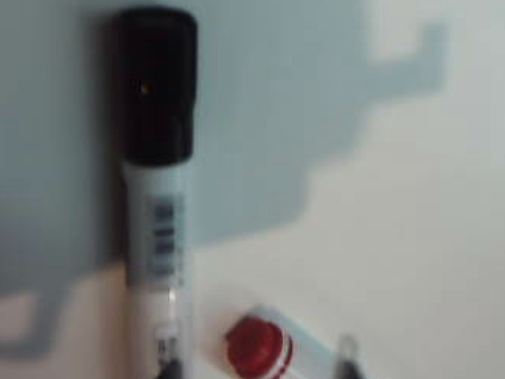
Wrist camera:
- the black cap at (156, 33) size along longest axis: 3.2 cm.
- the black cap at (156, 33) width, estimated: 1.4 cm.
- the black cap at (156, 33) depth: 13.7 cm.
